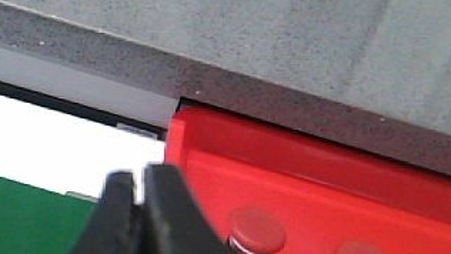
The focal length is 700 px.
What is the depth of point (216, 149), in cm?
61.0
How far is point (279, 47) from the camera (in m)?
0.62
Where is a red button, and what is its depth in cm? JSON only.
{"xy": [257, 231], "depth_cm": 43.5}
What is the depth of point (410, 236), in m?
0.58
